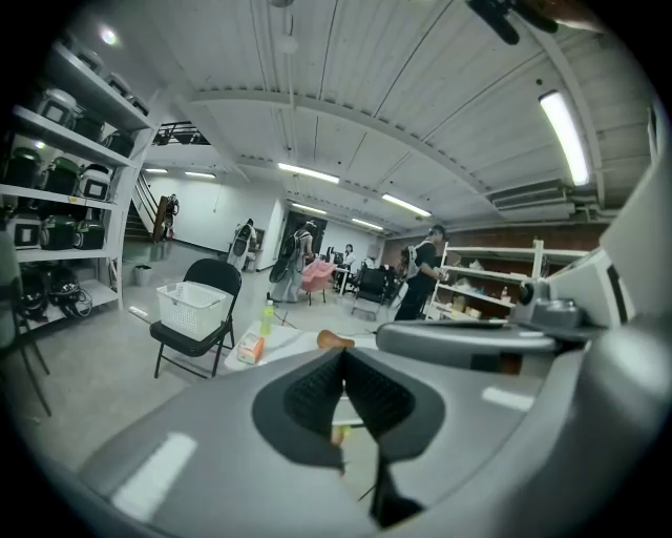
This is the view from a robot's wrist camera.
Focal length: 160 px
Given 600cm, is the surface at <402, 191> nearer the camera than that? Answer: Yes.
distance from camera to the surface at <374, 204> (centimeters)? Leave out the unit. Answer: 460.2
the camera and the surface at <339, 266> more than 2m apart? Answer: Yes.
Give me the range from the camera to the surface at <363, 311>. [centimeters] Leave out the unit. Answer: 342.8
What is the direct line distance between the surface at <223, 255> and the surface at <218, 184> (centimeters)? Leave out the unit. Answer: 231.5
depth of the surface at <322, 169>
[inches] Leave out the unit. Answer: 126.6
